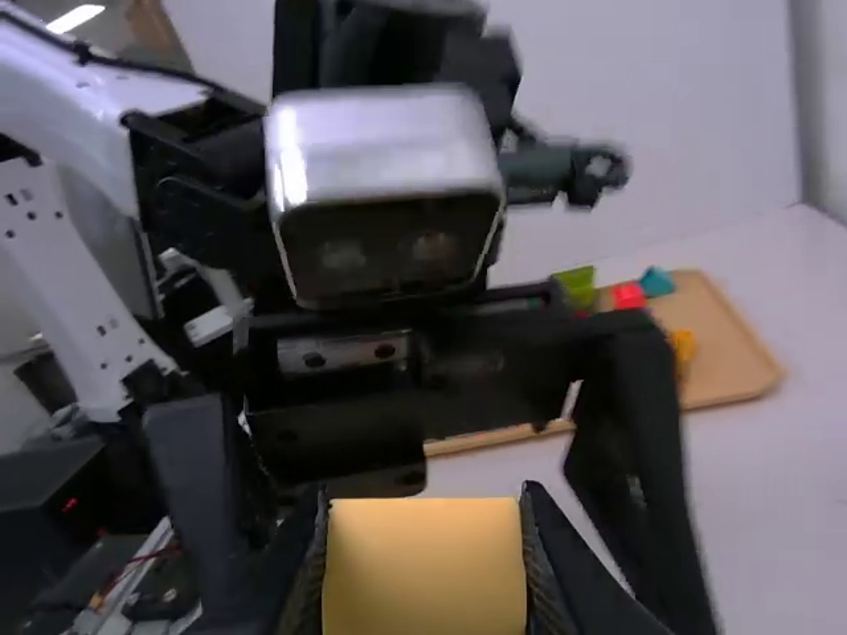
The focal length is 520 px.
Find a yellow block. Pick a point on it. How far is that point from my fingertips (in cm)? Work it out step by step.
Where the fingertips would meet: pixel (428, 513), depth ~ 9.5 cm
Yellow block: pixel (416, 565), depth ~ 8.3 cm
Forward = object depth - fingertip depth = 8.3 - 9.5 = -1.2 cm
Right of the fingertips ~ -0.2 cm
Down from the fingertips ~ 0.4 cm
Total distance = sqrt(forward**2 + right**2 + down**2) = sqrt((-1.2)**2 + (-0.2)**2 + 0.4**2) = 1.3 cm
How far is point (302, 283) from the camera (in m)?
0.11
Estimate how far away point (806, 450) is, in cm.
38.4
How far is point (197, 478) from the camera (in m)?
0.11
